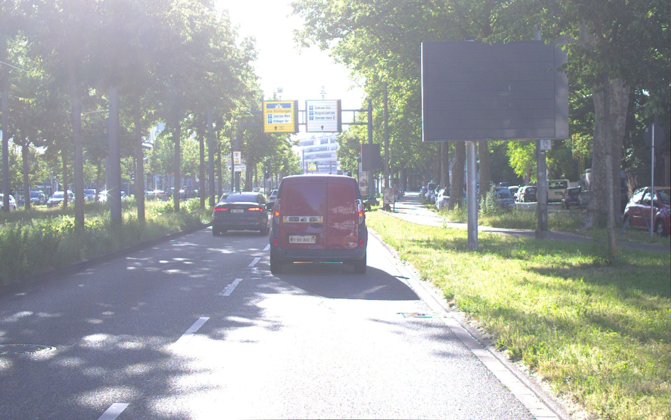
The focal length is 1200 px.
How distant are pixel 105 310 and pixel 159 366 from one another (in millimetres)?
4982

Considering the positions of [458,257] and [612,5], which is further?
[458,257]

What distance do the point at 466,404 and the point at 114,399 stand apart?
2.56m

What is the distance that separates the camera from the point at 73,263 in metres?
20.9

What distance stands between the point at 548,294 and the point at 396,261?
979cm

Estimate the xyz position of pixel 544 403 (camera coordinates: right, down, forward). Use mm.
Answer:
(1555, 1445, 8822)

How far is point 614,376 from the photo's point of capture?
356 inches

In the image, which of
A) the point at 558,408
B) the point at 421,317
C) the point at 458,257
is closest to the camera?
the point at 558,408

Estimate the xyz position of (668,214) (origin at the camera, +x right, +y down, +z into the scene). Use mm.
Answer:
(9176, 226, 32768)

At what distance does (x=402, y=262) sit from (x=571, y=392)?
52.6 feet

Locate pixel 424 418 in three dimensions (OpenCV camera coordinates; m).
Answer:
(0.62, 1.43, 8.13)

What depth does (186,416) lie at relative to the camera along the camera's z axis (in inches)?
322

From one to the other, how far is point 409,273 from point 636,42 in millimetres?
5845

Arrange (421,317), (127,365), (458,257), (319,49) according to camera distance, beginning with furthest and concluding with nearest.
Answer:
(319,49) > (458,257) > (421,317) > (127,365)

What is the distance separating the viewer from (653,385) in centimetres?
871

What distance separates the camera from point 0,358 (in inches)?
424

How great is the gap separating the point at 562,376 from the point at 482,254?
15.3 meters

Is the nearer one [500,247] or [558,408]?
[558,408]

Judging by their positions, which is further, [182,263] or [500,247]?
[500,247]

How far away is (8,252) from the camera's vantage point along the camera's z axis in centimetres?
1824

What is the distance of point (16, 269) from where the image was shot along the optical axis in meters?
18.0

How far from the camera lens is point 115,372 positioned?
33.1 ft

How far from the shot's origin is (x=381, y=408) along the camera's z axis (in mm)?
8470
